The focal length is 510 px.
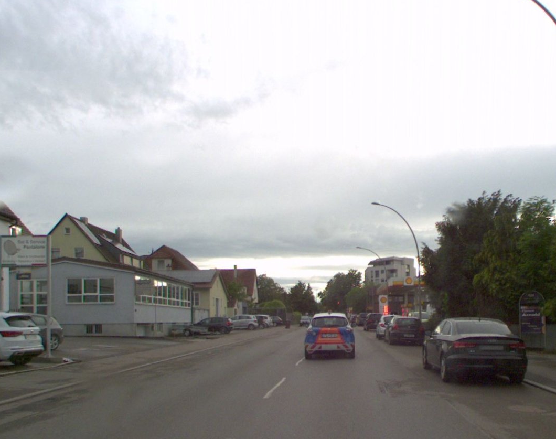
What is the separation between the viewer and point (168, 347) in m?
24.9

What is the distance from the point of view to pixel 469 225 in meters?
24.2

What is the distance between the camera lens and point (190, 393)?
10049mm

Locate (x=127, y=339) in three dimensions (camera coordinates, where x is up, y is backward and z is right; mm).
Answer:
(-6929, -29936, -8573)

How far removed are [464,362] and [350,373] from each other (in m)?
3.06

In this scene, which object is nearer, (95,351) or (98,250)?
(95,351)

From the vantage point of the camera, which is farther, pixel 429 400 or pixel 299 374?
pixel 299 374

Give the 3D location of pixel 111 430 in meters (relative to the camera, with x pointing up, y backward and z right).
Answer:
(-2.92, -7.01, -2.29)

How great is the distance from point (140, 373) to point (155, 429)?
27.2 ft

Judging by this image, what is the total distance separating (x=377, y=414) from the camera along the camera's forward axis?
7108mm

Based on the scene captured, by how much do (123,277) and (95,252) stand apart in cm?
2331

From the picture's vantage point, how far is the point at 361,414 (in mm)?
7131

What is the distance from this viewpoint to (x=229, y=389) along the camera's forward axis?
10226 millimetres

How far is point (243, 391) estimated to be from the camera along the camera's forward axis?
984 centimetres

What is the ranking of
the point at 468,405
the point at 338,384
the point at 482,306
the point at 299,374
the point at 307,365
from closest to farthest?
the point at 468,405 < the point at 338,384 < the point at 299,374 < the point at 307,365 < the point at 482,306

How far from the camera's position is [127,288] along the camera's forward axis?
34.8 meters

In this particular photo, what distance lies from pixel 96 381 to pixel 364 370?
6.92 meters

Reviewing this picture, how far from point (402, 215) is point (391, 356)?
78.7 ft

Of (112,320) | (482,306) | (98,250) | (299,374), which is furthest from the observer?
(98,250)

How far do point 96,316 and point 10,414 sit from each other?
2715cm

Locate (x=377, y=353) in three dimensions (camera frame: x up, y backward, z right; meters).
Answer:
(-4.79, -17.73, 3.68)

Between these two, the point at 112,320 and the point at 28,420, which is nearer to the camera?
the point at 28,420

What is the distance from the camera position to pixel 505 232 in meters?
21.1
